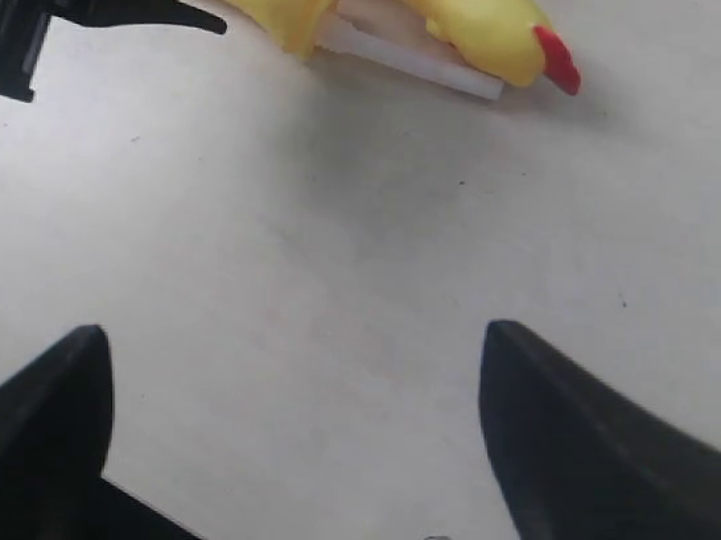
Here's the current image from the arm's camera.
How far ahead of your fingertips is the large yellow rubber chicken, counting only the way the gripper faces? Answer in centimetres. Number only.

19.0

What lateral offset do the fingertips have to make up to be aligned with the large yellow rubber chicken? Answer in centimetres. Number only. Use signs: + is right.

+9.2

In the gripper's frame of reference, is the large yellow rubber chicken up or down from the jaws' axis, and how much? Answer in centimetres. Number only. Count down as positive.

-4.0

